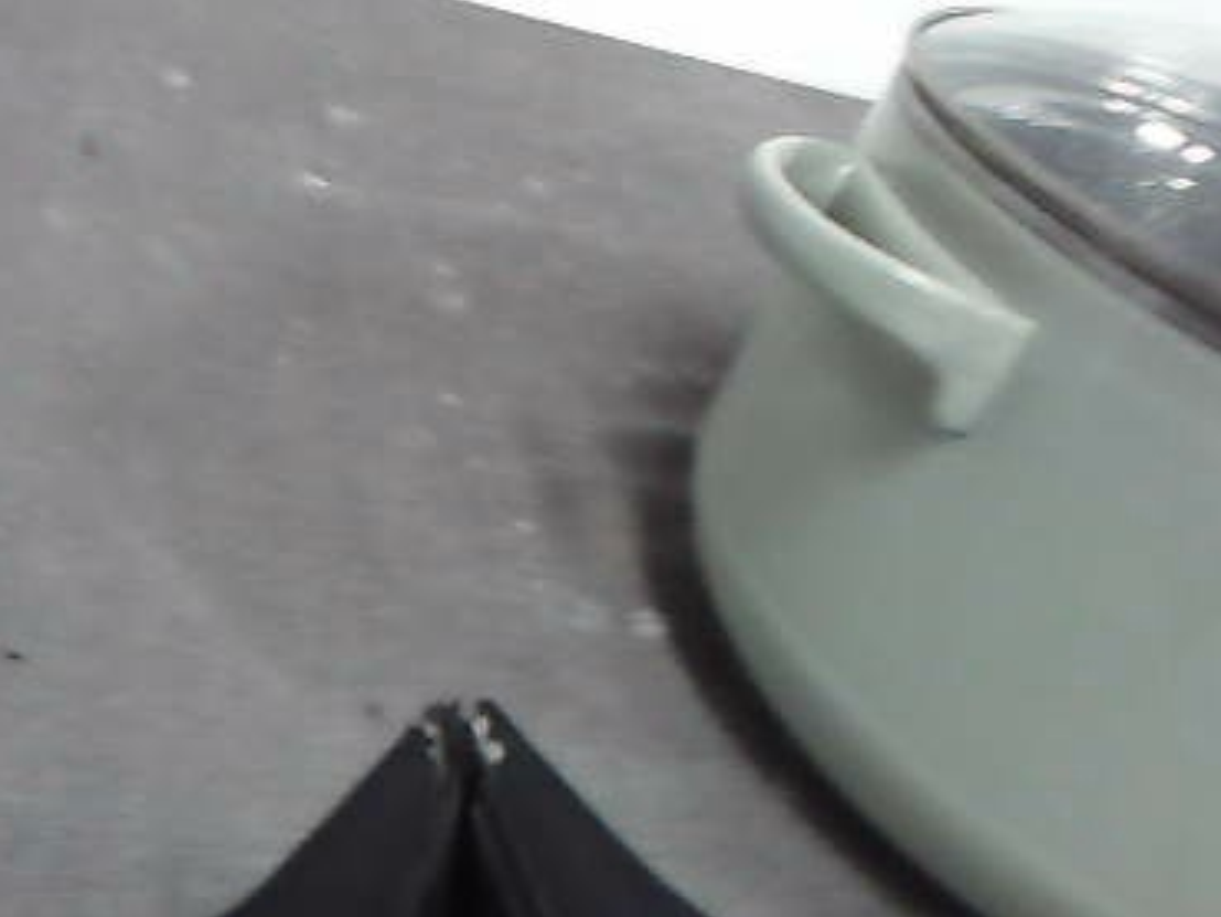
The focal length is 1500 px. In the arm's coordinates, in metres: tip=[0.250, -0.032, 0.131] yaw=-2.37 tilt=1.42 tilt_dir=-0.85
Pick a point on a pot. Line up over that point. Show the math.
Pot: at (1096, 544)
Going straight down, the gripper lands: below the image
Offset right in the image ≈ 0.124 m
Offset up in the image ≈ 0.121 m
Image right, in the arm's axes = (cos(yaw), sin(yaw)) = (cos(-2.37), sin(-2.37)) = (-0.717, -0.697)
Image up, in the arm's axes = (-sin(yaw), cos(yaw)) = (0.697, -0.717)
Move = offset right × image right + offset up × image up = 0.124 × (-0.717, -0.697) + 0.121 × (0.697, -0.717) = (-0.005, -0.173) m
Target = tip + move = (0.250, -0.032) + (-0.005, -0.173) = (0.245, -0.205) m
Distance to move = √((-0.005)² + (-0.173)²) = 0.173 m
Already lined up (within 0.02 m)? 0.173 ≥ 0.02, so no
